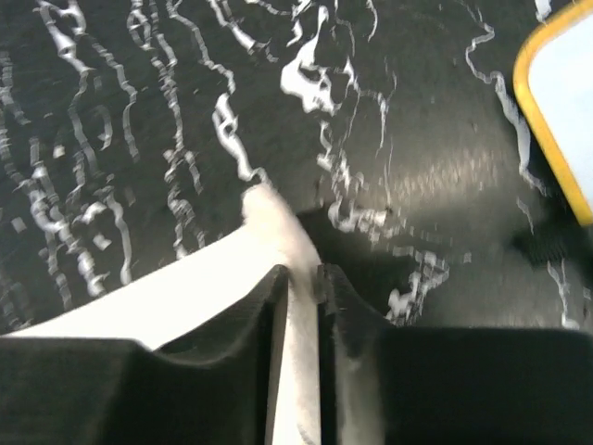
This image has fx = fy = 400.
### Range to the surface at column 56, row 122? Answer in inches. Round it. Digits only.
11

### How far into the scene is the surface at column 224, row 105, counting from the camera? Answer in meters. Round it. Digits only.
0.24

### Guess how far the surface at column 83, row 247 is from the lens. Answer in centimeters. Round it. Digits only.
27

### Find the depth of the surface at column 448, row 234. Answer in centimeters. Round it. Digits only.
20

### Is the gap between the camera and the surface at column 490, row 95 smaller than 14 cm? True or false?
false

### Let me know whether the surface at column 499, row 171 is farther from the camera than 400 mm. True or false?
false

